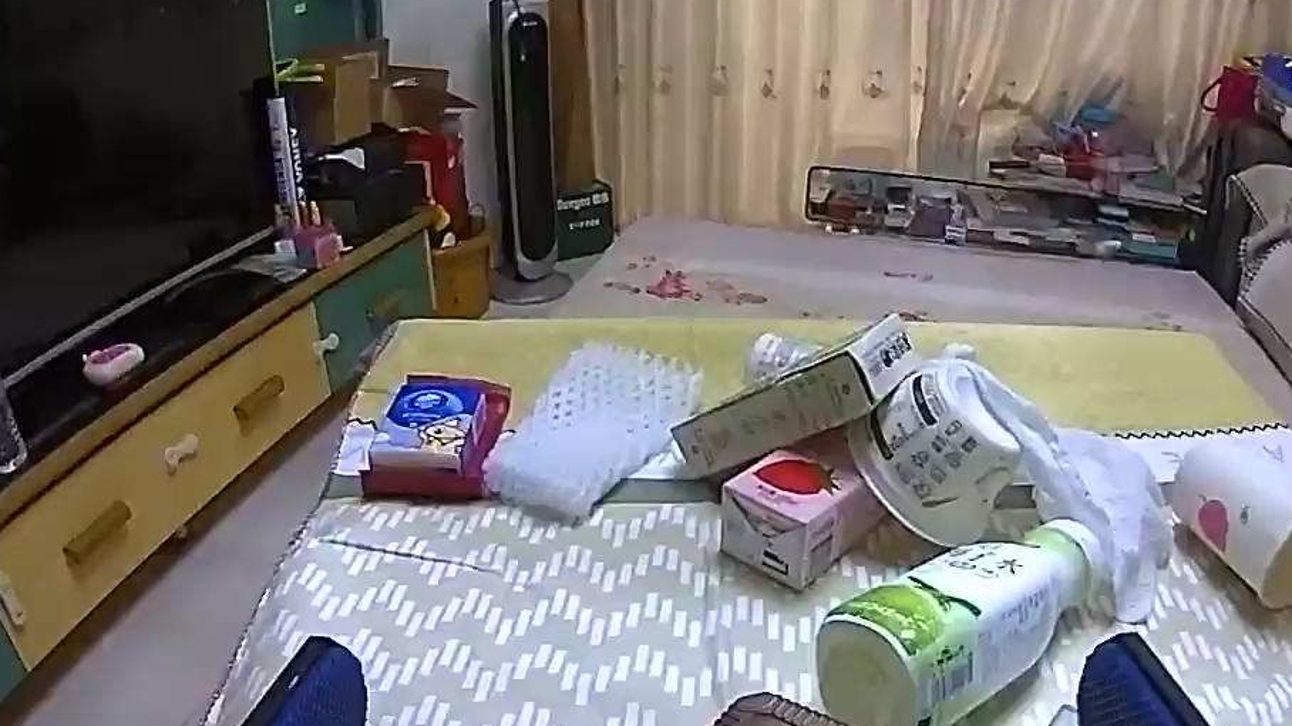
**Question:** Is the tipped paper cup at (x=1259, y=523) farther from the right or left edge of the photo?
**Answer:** left

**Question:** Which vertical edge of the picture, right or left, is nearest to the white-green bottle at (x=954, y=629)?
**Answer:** right

